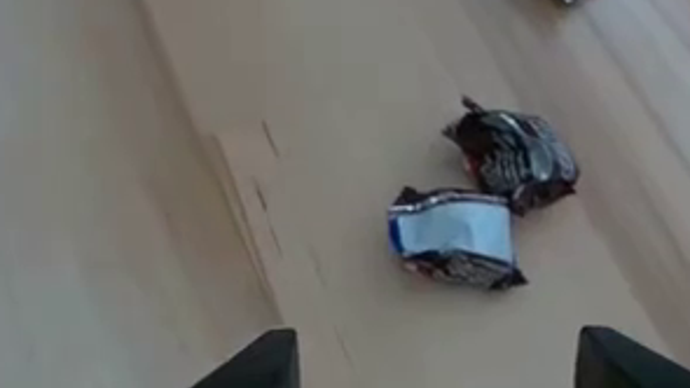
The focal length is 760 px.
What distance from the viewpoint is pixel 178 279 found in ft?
0.704

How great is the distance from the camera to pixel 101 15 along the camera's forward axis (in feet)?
0.847

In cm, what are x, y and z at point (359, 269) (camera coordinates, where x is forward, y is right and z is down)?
(22.7, 0.4, 2.3)

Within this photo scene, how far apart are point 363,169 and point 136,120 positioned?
0.073 m

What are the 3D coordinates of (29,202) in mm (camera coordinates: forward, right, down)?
(218, -90, 2)

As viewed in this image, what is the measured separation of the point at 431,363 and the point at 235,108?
0.336 ft

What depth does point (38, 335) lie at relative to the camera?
199mm

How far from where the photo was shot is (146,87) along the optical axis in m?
0.246

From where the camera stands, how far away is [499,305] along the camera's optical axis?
0.229 m

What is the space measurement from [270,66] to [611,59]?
13.2cm

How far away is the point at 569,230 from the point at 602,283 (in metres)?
0.020

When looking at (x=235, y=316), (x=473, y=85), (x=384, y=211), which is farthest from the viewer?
(x=473, y=85)

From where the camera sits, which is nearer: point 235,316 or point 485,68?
point 235,316

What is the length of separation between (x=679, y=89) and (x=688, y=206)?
0.177 ft

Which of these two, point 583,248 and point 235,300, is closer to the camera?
point 235,300

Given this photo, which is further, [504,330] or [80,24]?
[80,24]

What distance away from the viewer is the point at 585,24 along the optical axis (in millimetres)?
301

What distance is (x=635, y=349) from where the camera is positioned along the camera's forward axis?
94mm

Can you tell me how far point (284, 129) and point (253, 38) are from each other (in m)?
0.039

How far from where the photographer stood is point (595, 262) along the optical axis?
244mm

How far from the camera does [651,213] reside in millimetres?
259

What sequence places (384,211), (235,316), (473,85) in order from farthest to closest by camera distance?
(473,85) > (384,211) > (235,316)

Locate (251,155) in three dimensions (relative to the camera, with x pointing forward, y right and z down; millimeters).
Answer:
(240, -29, -12)
